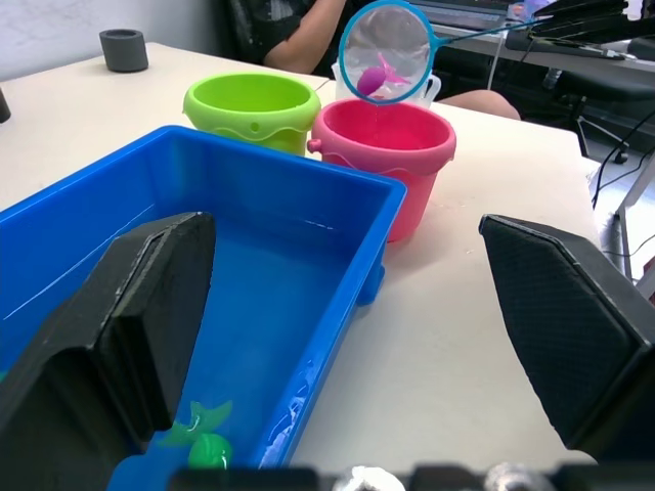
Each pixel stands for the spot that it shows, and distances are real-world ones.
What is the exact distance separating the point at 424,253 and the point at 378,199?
93 millimetres

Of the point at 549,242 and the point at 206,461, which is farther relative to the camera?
the point at 206,461

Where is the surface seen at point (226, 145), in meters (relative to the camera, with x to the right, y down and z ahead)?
(-0.076, -0.078, 0.318)

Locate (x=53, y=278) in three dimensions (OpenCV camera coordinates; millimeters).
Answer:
(-174, 23, 258)

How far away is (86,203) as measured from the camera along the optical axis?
0.270 m

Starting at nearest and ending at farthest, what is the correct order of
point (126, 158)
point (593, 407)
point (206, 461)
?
point (593, 407) → point (206, 461) → point (126, 158)

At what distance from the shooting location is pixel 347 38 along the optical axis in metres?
0.331

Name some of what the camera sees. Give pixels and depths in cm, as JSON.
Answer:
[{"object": "pink fish", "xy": [376, 77], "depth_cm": 33.7}]

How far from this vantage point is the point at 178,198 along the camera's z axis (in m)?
0.356

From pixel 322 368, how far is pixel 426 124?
0.877ft

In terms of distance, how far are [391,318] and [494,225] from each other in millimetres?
208

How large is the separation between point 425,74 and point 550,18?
9.5cm

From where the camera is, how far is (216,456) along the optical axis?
186 millimetres

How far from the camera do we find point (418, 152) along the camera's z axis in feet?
0.995

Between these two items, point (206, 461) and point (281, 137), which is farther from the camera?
point (281, 137)

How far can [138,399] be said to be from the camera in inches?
2.49

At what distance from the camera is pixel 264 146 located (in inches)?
13.51

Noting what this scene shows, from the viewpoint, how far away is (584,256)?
0.226 ft
